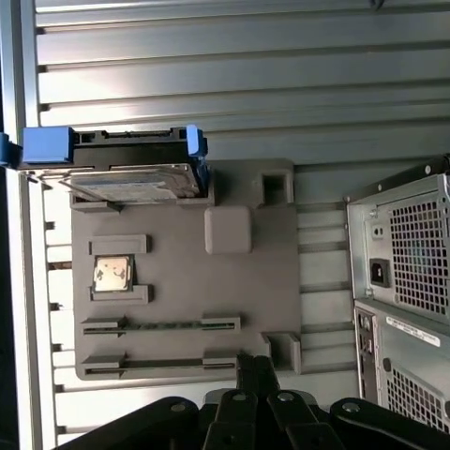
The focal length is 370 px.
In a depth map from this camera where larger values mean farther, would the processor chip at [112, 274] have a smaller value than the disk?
No

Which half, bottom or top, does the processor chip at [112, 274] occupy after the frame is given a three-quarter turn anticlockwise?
Top

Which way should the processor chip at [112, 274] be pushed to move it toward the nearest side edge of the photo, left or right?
Left

